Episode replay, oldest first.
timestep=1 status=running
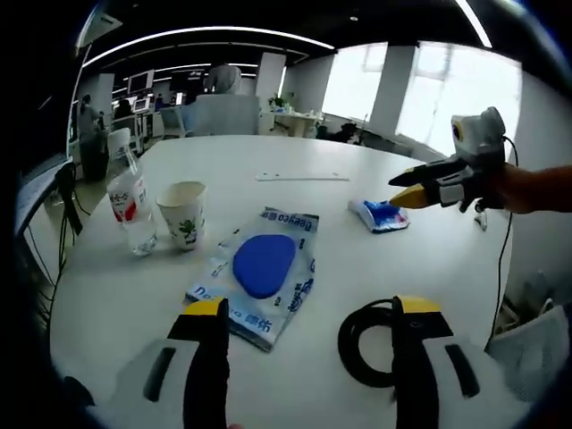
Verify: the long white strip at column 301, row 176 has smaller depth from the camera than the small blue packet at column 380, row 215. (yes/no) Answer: No
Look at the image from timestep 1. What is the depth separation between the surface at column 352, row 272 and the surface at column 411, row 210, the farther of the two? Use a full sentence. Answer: The distance from the camera to the surface at column 411, row 210 exceeds that to the surface at column 352, row 272 by 0.228 metres.
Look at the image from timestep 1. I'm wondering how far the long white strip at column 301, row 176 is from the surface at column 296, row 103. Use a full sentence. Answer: Measured point to point, the surface at column 296, row 103 and the long white strip at column 301, row 176 are 5.645 metres apart.
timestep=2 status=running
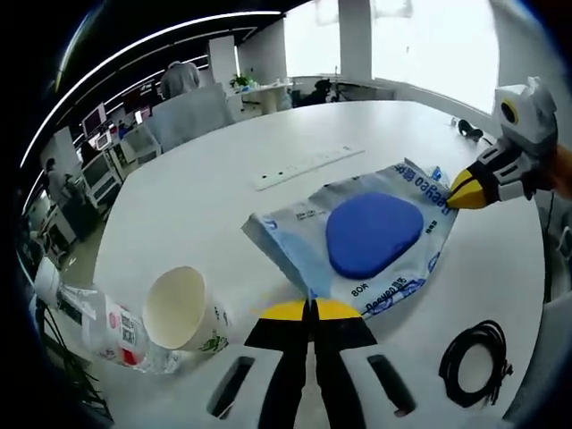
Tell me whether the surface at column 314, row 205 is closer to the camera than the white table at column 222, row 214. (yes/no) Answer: Yes
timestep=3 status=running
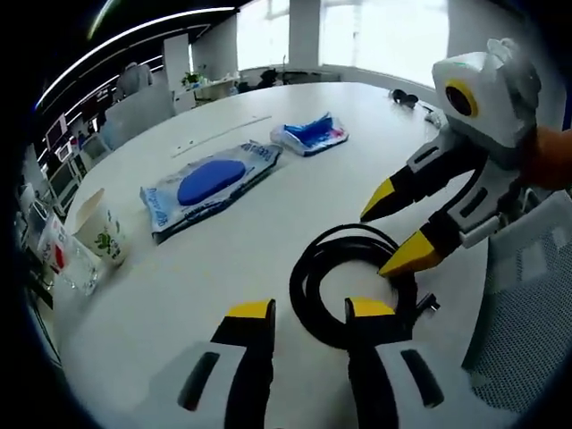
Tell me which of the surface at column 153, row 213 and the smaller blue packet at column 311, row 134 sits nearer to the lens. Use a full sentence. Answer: Of the surface at column 153, row 213 and the smaller blue packet at column 311, row 134, the shallower in depth is the surface at column 153, row 213.
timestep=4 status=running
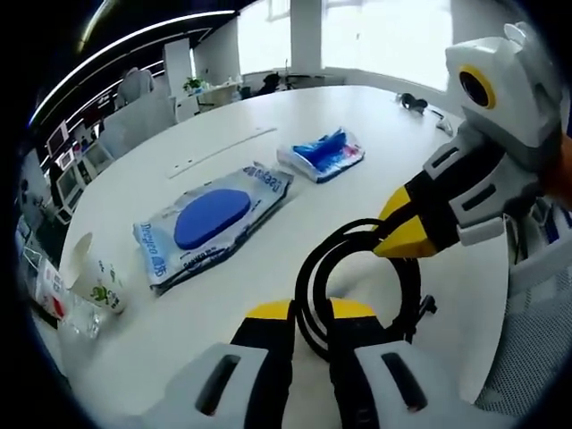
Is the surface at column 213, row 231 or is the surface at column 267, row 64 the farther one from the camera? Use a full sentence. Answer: Between the surface at column 267, row 64 and the surface at column 213, row 231, the one that lies farther from the camera is the surface at column 267, row 64.
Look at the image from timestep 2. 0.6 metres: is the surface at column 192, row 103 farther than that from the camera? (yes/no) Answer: Yes
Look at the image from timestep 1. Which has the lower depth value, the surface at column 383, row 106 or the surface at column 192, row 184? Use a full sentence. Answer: When the surface at column 383, row 106 and the surface at column 192, row 184 are compared by distance to the camera, the closer is the surface at column 192, row 184.
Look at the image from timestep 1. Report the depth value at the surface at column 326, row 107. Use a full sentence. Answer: Looking through the camera, the surface at column 326, row 107 is about 3.915 metres away.
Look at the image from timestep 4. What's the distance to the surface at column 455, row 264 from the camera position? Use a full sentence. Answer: The camera's distance to the surface at column 455, row 264 comes out to 0.168 metres.
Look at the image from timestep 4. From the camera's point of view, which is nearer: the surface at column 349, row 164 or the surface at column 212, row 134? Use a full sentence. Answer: Comparing the surface at column 349, row 164 with the surface at column 212, row 134, the nearer to the camera is the surface at column 349, row 164.
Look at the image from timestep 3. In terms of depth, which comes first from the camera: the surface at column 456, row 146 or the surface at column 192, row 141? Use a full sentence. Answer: When the surface at column 456, row 146 and the surface at column 192, row 141 are compared by distance to the camera, the closer is the surface at column 456, row 146.
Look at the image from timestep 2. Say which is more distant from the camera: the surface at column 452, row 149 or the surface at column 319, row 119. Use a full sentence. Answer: Of the surface at column 452, row 149 and the surface at column 319, row 119, the one sitting further away is the surface at column 319, row 119.
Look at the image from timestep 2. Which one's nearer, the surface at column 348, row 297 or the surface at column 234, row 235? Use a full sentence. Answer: Between the surface at column 348, row 297 and the surface at column 234, row 235, the one closer to the camera is the surface at column 348, row 297.
